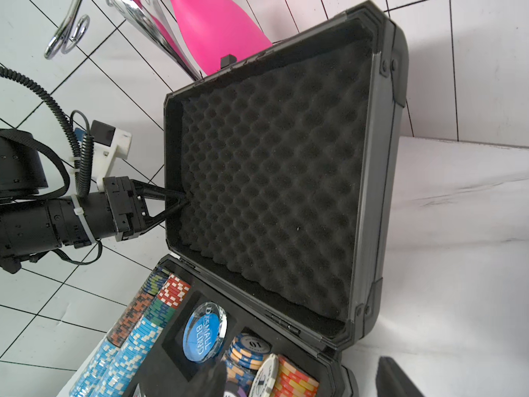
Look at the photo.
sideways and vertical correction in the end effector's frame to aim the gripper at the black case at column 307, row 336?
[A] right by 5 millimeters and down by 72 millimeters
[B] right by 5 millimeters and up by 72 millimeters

A

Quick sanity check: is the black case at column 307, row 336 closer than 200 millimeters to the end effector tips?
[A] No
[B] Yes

B

